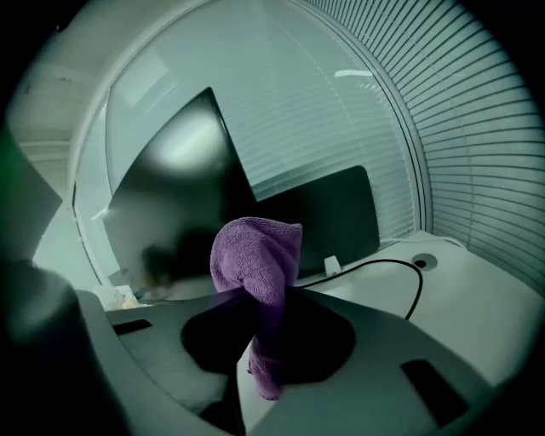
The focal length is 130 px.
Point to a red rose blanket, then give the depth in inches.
not in view
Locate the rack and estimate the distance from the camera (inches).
not in the image
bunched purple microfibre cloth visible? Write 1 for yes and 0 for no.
1
